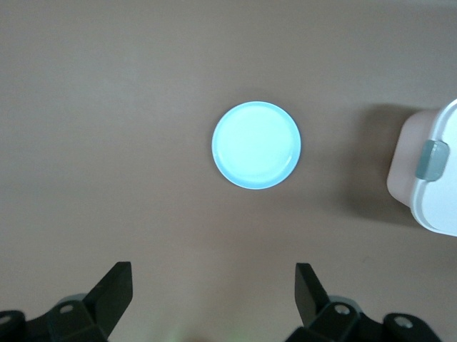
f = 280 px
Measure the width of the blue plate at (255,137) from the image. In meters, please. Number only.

0.187

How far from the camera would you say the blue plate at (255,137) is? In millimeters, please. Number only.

589

